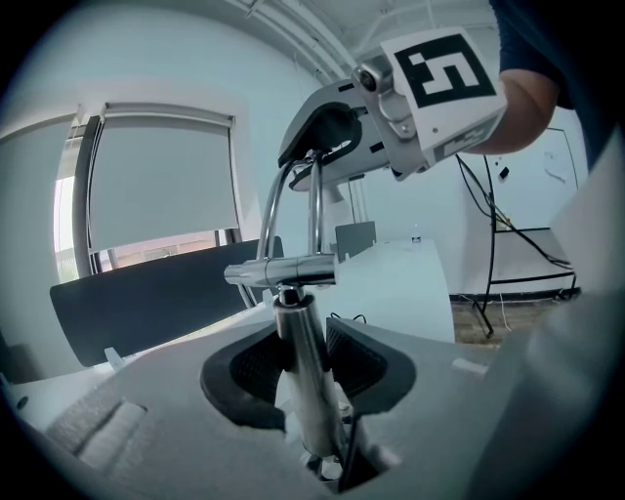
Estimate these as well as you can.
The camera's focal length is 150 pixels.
Operator: What's the distance from my viewpoint to the surface at (x=396, y=249)? Report lengths in m. Leave out the unit.
Robot: 1.079
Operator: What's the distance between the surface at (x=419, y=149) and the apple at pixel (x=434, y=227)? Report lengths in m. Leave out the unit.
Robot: No apple in this image.
Operator: Point to an upright chrome post, then give the depth in m.
Robot: (x=294, y=317), 0.083 meters
Operator: How distant is the surface at (x=443, y=190) from the surface at (x=361, y=129)? Report lengths in m. Leave out the unit.
Robot: 1.645
